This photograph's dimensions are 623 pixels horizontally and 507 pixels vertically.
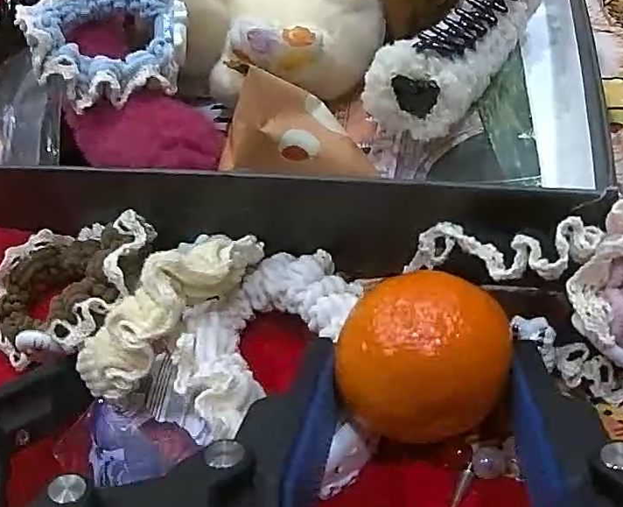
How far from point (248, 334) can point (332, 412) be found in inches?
1.88

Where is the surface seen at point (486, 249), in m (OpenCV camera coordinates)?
(0.038, -0.001, 0.115)

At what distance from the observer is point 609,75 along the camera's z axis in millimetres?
191

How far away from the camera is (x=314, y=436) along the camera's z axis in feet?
0.317

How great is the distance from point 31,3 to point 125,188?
105mm

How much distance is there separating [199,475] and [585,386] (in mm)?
93

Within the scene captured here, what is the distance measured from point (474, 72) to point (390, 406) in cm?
11.0

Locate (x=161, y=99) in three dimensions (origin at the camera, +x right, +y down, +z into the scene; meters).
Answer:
(-0.051, -0.049, 0.170)

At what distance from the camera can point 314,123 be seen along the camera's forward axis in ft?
0.534

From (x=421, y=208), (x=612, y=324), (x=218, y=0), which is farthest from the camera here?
(x=218, y=0)

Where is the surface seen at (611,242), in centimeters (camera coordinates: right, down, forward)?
(6.1, -0.2, 9.7)

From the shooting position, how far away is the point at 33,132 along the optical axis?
0.625ft

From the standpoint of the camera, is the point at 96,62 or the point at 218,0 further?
the point at 218,0

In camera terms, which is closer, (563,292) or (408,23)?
(563,292)

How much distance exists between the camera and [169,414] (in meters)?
0.138

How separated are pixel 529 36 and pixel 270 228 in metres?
0.142

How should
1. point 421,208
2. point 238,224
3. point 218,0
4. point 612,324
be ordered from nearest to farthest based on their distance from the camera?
point 612,324
point 421,208
point 238,224
point 218,0

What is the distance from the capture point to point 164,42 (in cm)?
17.3

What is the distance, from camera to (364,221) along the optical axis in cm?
13.8

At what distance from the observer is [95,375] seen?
126mm

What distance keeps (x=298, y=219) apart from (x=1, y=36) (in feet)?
0.588

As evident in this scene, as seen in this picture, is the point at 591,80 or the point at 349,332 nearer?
the point at 349,332

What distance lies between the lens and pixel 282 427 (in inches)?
3.64
